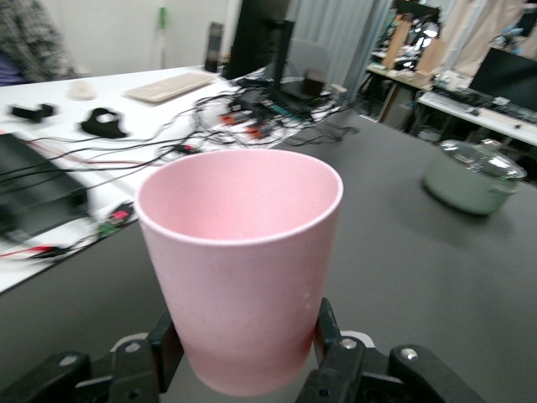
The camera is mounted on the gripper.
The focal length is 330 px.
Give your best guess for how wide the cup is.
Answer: 5.4 centimetres wide.
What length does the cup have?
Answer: Estimated 9.3 centimetres.
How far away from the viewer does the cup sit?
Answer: That's 14.6 centimetres.
